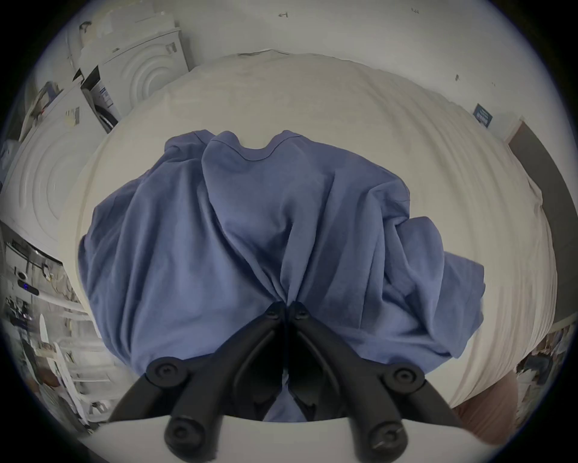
Q1. Give an estimate of the distance between the point at x=311, y=133 and the point at x=329, y=244. Measure in centimetres. No need to be exact. Say it as you would aloud.
A1. fourteen centimetres

Q2. The point at x=197, y=213 nearer to the lens than the point at x=320, y=155? Answer yes or no.
A2. yes

Q3. Distance, the point at x=197, y=213 to the point at x=326, y=310? Measure in centimetres. No need to be exact. Say it as you would aloud.
A3. thirteen centimetres

Q4. Distance of the point at x=234, y=251 from the lens? Measure in centimetres. No need to be exact. Say it as you would aloud.
A4. thirteen centimetres

Q5. Which is further into the scene, the point at x=326, y=310 or the point at x=311, y=133?
A5. the point at x=311, y=133

Q6. Estimate how far from the lens the point at x=329, y=244 is. Measure in centimetres. No need to be exact. Say it as you would aloud.
A6. thirteen centimetres

Q7. How far is the point at x=324, y=275 from where the picture was taken? Measure in centimetres. No need to be exact. Say it as you would aloud.
A7. twelve centimetres

Q8. Distance from the point at x=234, y=251 to the point at x=324, y=275? Measure in centimetres. No need to be exact. Say it as you would aloud.
A8. seven centimetres

